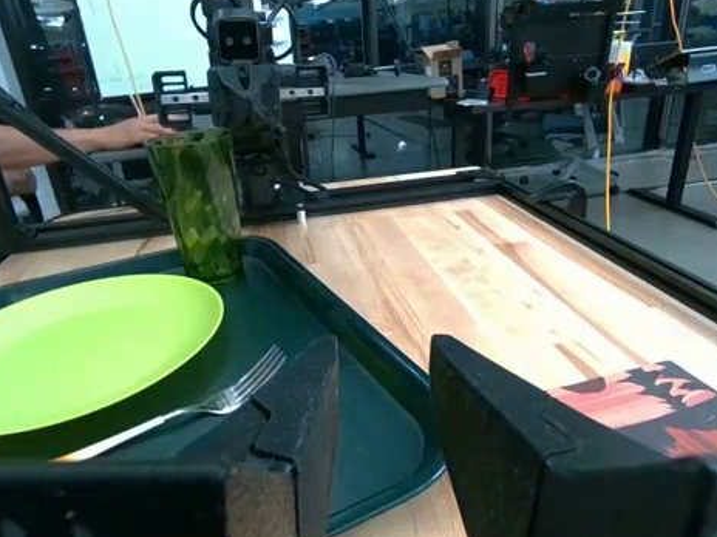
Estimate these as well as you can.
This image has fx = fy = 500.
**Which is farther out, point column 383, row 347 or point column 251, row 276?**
Point column 251, row 276.

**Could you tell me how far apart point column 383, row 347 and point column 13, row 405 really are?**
Around 0.282 m.

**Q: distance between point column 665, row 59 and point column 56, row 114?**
Around 3.613 m.

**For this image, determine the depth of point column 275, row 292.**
Around 0.525 m.

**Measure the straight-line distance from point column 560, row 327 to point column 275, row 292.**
Around 0.275 m.

